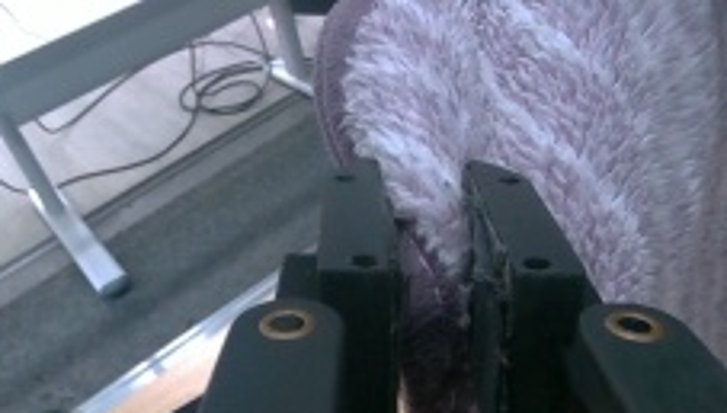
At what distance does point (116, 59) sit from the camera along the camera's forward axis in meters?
1.668

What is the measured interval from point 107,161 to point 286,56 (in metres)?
0.568

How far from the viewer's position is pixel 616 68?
14.2 centimetres

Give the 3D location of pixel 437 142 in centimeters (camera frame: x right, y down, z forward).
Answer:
(1.1, -0.9, 10.4)

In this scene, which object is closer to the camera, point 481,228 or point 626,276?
point 481,228

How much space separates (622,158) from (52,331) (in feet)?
4.835

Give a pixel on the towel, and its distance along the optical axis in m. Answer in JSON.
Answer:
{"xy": [594, 88], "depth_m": 0.140}

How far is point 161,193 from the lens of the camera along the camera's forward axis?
1.731 meters

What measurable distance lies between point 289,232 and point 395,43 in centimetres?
144.9

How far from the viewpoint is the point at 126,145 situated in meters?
1.936

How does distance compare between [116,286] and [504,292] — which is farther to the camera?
[116,286]

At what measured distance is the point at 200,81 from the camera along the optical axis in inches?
84.57

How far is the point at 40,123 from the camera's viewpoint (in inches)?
76.99

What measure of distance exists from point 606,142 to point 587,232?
0.022 metres

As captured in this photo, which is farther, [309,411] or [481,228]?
[481,228]

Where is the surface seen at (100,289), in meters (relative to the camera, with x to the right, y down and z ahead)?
(-0.543, 0.173, 1.444)

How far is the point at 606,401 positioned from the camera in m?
0.064

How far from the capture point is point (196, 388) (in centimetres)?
44.8
